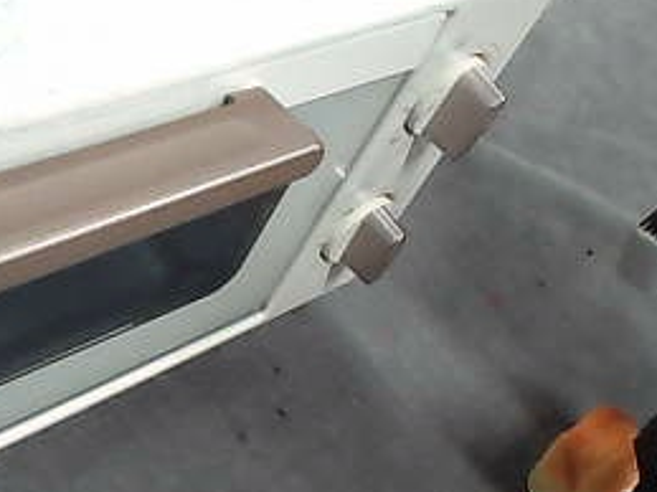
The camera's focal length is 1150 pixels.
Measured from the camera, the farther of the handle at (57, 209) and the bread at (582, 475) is the bread.
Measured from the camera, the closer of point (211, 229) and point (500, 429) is point (211, 229).
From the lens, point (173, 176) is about 28 centimeters away.
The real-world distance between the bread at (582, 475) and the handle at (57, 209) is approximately 31 centimeters.
